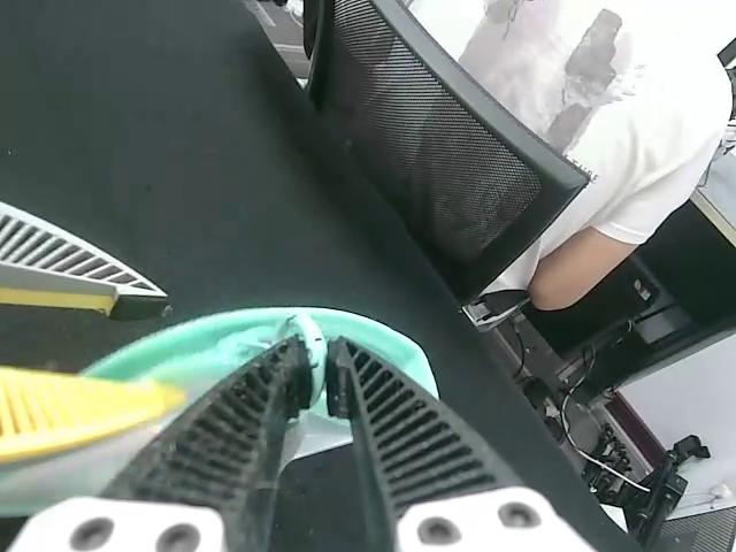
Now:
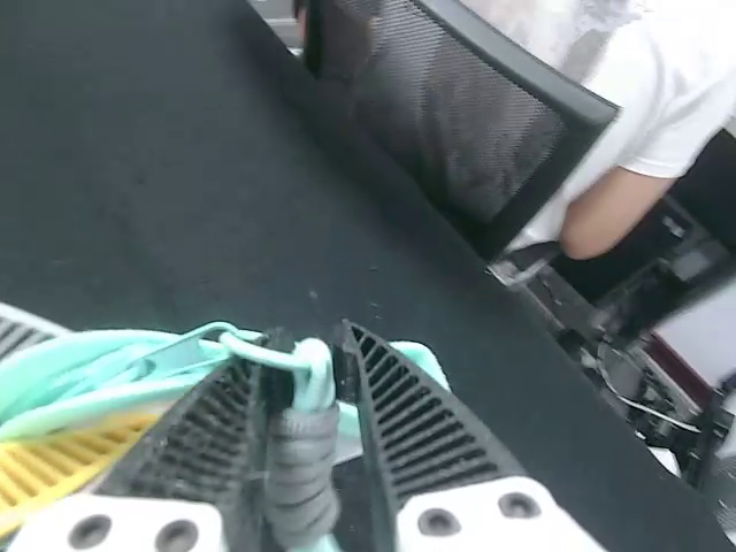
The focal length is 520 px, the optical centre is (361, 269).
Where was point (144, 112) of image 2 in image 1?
[151, 122]
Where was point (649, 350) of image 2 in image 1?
[610, 407]
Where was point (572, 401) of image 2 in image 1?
[528, 444]
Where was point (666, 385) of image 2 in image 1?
[624, 444]
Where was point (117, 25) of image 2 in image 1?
[136, 37]
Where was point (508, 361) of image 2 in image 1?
[472, 399]
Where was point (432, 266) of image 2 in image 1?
[410, 300]
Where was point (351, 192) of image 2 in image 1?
[340, 221]
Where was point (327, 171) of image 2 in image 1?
[319, 199]
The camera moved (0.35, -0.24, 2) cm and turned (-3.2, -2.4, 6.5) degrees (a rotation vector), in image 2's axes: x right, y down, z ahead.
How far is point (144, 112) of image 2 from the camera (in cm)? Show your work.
Same point in image 1: (151, 122)
Lens distortion: small
Without the rotation = (151, 122) rotated by (3.2, 2.4, -6.5) degrees = (156, 117)
Disparity in x = 156 - 144 = 12 px
Pixels from centre = 156 - 361 = -205 px
Depth = (focal length * move right - pixels from centre * move ahead) / disparity = (520 * 0.35 - (-205) * 2) / 12 = (182 - (-410)) / 12 = 592 / 12 = 49.3 cm
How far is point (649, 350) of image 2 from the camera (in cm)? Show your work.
Same point in image 1: (610, 407)
Lens distortion: small
Without the rotation = (610, 407) rotated by (3.2, 2.4, -6.5) degrees = (647, 349)
Disparity in x = 647 - 649 = -2 px, too small to triangulate
Estimated depth ~ 174.0 cm
